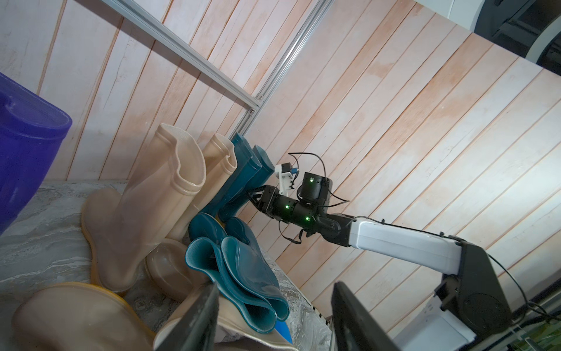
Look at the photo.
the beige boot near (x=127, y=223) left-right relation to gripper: Left
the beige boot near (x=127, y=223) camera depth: 11.9 in
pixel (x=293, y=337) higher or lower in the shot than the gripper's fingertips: Lower
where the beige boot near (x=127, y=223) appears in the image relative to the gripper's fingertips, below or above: Above
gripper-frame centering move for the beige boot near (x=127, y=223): Left by 8.9 in, then down by 4.1 in
